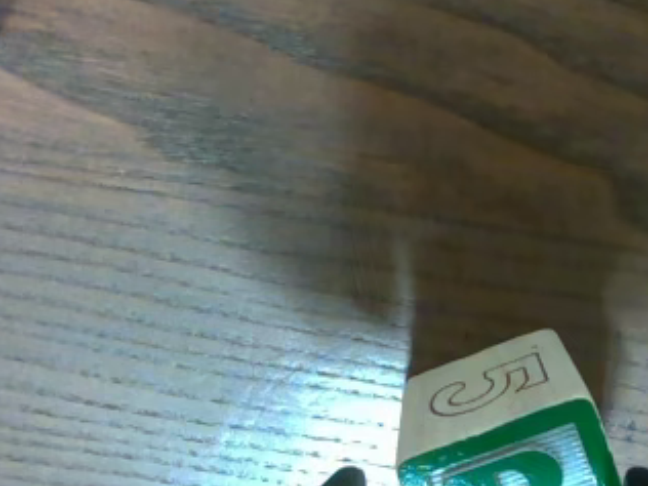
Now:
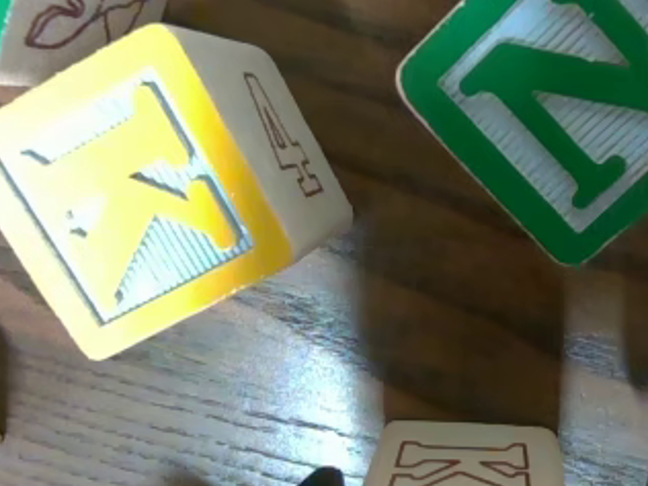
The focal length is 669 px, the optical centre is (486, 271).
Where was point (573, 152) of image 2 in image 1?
out of view
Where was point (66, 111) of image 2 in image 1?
out of view
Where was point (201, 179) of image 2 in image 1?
out of view
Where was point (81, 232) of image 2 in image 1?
out of view
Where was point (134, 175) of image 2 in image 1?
out of view
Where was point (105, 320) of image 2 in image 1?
out of view
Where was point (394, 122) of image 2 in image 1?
out of view
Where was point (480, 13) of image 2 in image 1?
out of view
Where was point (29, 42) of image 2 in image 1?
out of view
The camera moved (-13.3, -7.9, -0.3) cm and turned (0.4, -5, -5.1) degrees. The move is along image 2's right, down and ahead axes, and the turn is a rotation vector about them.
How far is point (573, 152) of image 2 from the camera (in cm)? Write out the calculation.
Match in image 1: out of view, so can't triangulate
Estimated depth ≈ 7.2 cm
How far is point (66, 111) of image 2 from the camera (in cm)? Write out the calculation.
Match in image 1: out of view, so can't triangulate
Estimated depth ≈ 7.3 cm
